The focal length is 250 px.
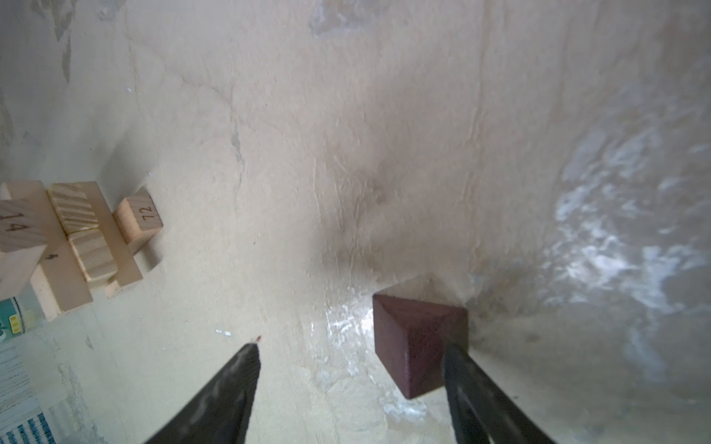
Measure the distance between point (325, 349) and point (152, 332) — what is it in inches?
7.16

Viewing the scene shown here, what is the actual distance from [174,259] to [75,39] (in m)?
0.171

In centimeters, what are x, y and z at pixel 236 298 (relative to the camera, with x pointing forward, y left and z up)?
(16.0, 7.4, -4.8)

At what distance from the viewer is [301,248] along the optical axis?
12.9 centimetres

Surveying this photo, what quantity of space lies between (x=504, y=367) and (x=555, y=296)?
0.108 feet

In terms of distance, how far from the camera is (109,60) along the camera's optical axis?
17.2cm

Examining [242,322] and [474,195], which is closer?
[474,195]

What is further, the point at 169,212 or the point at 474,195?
the point at 169,212

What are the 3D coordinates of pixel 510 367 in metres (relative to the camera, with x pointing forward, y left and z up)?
(0.096, -0.061, -0.054)

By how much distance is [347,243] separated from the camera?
0.117m

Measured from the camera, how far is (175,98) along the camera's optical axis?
0.150m

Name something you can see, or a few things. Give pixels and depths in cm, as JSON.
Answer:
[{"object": "brown block", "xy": [416, 342], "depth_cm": 8.9}, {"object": "bars", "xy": [82, 215], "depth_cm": 15.3}]

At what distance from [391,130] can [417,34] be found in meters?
0.032

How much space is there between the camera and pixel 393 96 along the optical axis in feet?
0.318

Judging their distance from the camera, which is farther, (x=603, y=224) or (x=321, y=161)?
(x=321, y=161)

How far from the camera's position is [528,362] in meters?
0.093

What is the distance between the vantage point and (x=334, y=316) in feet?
0.420

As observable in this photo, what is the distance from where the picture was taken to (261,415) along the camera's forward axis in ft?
0.560
